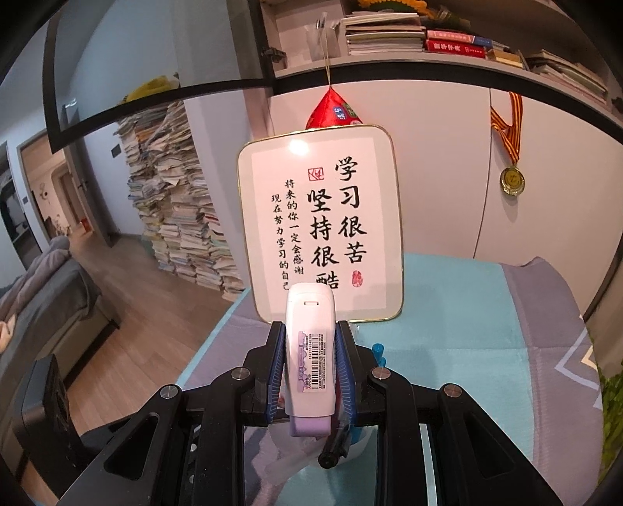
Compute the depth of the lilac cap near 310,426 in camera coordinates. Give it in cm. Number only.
9.5
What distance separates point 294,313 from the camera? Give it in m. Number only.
0.113
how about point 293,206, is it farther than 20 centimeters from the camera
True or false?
true
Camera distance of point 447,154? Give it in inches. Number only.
16.2
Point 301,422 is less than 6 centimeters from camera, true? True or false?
false
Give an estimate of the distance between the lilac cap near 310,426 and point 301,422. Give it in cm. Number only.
0.5
